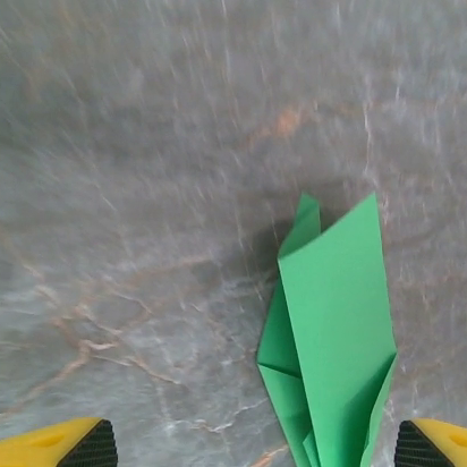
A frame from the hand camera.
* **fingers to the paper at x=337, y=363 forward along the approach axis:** 0.112 meters.
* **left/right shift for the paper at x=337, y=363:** Right: 0.041 meters.
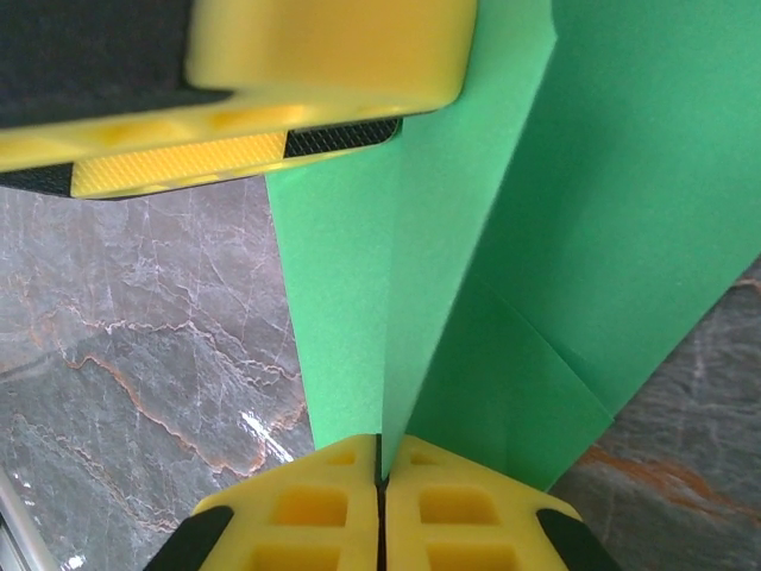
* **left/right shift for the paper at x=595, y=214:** Right: 0.033 meters.
